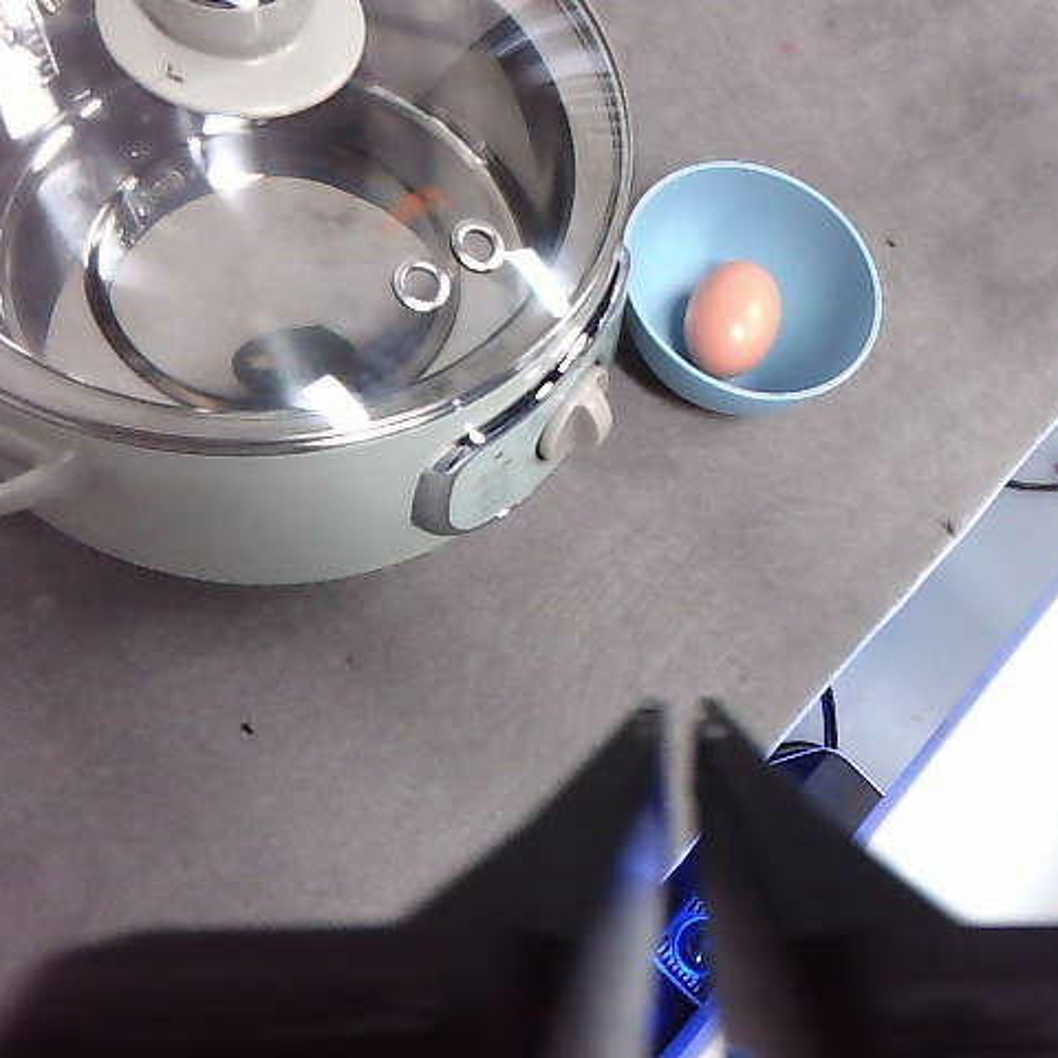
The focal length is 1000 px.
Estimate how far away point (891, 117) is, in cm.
56.6
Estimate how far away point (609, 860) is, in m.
0.088
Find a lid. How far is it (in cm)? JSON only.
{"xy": [263, 221], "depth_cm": 39.2}
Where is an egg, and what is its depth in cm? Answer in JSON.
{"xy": [735, 307], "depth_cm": 45.4}
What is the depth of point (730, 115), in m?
0.538
